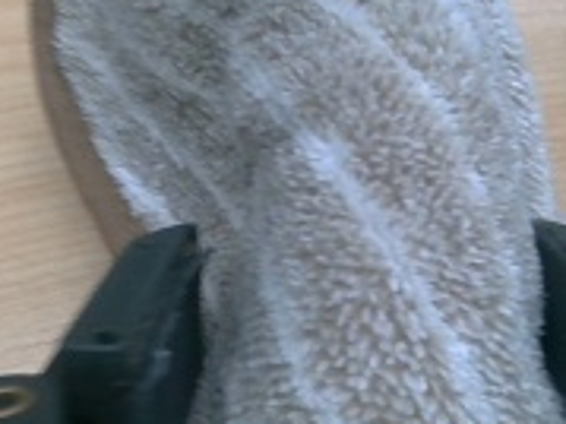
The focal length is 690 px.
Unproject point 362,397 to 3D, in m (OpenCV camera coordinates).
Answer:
(0.008, 0.019, 0.070)

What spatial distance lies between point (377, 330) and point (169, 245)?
0.114 ft

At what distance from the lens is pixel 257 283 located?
8.3 centimetres

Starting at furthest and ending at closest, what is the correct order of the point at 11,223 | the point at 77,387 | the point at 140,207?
the point at 11,223, the point at 140,207, the point at 77,387

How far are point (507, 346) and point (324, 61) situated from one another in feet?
0.140

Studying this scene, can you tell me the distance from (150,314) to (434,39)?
52mm

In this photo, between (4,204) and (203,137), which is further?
(4,204)

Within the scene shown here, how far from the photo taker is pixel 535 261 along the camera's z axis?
0.093 meters

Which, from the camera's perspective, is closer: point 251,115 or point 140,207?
point 251,115

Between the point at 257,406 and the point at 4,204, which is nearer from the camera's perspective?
the point at 257,406

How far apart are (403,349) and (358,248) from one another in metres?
0.013

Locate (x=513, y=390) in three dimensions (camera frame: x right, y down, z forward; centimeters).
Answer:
(2.5, 2.0, 7.4)

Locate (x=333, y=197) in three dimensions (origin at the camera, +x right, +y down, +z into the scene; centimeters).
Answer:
(0.6, -0.2, 8.2)

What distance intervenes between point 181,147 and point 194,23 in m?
0.019

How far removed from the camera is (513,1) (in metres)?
0.179

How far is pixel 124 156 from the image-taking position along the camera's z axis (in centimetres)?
12.0

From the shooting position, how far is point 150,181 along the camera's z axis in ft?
0.383

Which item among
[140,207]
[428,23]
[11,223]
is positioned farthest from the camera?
[11,223]

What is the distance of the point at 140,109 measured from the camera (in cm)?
11.6

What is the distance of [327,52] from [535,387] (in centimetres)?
4.9

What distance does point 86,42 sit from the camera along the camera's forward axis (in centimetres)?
12.1

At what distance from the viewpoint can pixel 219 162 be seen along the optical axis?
10.1cm

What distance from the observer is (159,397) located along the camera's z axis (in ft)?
0.246
